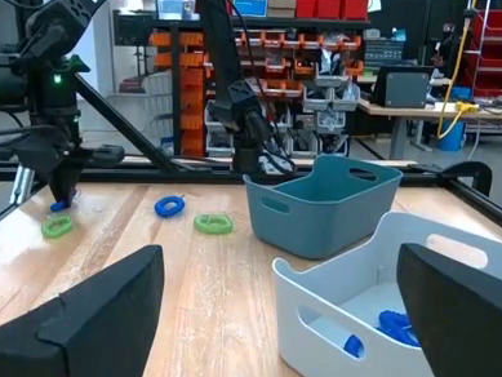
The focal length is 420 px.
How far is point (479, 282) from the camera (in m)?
0.080
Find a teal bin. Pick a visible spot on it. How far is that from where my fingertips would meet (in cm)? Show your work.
Where the fingertips would meet: at (277, 259), depth ≈ 10.9 cm
Teal bin: at (318, 212), depth ≈ 46.1 cm
Forward = object depth - fingertip depth = 46.1 - 10.9 = 35.2 cm
Right of the fingertips ≈ 7.9 cm
Down from the fingertips ≈ 0.7 cm
Total distance = √(forward² + right² + down²) = √(35.2² + 7.9² + 0.7²) = 36.1 cm
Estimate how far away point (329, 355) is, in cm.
28.9
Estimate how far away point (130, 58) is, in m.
4.826
